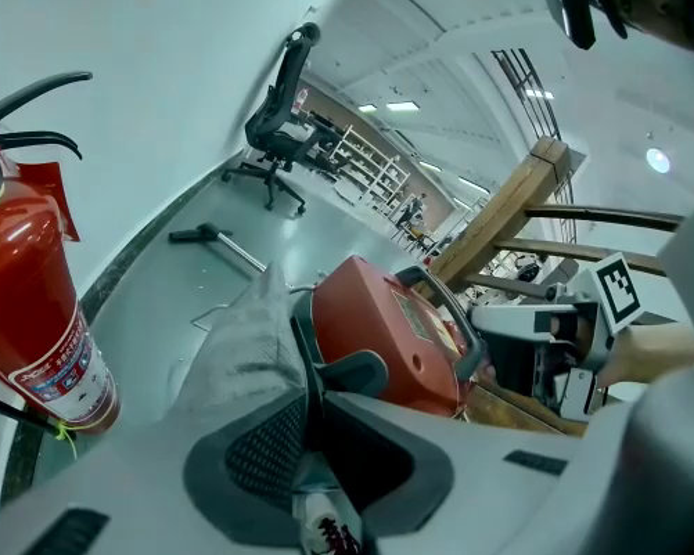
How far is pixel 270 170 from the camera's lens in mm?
1383

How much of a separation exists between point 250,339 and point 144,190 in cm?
57.9

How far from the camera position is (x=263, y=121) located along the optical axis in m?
1.034

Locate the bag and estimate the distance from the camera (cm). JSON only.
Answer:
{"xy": [244, 350], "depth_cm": 11.0}

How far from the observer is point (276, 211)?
4.419 ft

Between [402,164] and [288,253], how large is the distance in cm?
565.4

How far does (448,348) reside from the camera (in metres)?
0.224

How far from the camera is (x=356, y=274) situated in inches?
7.48

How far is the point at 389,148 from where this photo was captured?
5678 mm

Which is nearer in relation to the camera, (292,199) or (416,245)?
(292,199)

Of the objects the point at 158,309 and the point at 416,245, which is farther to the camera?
the point at 416,245

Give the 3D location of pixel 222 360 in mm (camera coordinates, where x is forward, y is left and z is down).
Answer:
(105, 74, 50)

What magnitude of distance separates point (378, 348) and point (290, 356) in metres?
0.064

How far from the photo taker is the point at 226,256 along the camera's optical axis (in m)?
0.699

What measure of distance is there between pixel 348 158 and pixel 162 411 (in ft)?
19.907

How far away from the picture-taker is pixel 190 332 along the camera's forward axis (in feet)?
1.372

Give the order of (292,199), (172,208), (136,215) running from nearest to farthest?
(136,215) → (172,208) → (292,199)

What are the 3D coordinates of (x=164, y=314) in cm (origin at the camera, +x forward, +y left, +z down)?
(39.6, 45.4, 8.9)
